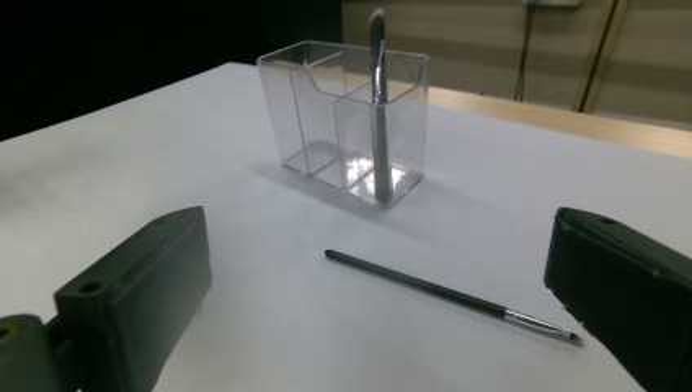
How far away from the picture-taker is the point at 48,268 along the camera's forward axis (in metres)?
0.256

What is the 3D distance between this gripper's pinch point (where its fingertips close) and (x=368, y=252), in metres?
0.131

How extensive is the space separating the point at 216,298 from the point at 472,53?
144.8 cm

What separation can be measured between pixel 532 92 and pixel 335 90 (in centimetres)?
128.7

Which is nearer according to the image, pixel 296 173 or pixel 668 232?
pixel 668 232

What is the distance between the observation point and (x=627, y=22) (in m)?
1.069

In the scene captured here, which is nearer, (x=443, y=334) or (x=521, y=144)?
(x=443, y=334)

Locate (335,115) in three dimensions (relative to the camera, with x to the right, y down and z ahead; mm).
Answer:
(-7, -57, 252)

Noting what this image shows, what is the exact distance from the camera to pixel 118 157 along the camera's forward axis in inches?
15.34

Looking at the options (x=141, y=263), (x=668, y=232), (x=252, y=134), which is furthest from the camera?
(x=252, y=134)

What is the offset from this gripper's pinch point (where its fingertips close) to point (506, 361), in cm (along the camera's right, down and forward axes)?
(6.9, 7.4, 5.8)

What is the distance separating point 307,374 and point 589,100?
1442 mm

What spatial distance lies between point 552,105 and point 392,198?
132.5 cm

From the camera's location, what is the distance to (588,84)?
1213mm

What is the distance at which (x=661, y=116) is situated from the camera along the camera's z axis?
3.697 ft

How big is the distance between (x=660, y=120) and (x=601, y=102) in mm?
172

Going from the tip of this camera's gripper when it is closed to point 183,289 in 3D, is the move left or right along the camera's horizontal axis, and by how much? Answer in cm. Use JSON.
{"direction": "left", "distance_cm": 4.3}

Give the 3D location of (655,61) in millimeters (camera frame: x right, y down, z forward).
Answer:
(942, -406, 1071)

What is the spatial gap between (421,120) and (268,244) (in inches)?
5.69

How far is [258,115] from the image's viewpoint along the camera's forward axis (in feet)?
1.463

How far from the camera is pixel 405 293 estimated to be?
209 mm

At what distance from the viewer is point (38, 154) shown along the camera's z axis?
0.414 meters

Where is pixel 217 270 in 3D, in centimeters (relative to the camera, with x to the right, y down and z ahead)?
(-8.6, 5.1, 23.9)

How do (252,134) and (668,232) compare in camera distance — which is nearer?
(668,232)

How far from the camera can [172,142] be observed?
40.4 cm

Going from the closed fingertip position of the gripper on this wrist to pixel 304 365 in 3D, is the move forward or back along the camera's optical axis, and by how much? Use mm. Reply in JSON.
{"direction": "forward", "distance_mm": 68}

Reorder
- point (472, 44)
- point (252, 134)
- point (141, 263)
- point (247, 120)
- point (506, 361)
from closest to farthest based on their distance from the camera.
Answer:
point (141, 263) < point (506, 361) < point (252, 134) < point (247, 120) < point (472, 44)
